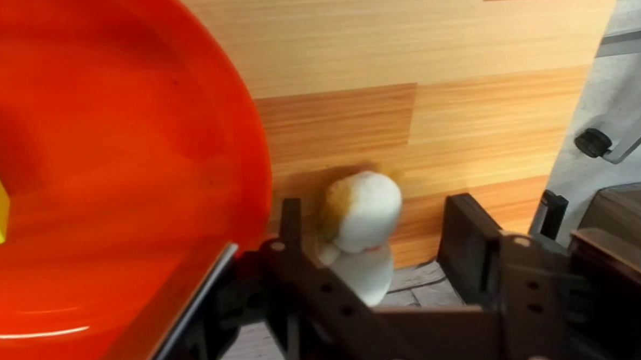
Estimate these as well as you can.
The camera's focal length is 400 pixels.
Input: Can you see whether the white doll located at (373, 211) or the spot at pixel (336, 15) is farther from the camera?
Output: white doll located at (373, 211)
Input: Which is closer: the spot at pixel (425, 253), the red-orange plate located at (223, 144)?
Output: red-orange plate located at (223, 144)
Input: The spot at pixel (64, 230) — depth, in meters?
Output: 0.160
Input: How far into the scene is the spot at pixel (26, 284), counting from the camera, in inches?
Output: 6.6
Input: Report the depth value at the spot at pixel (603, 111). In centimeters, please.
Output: 103.9
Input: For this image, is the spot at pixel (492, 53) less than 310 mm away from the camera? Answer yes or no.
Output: Yes.
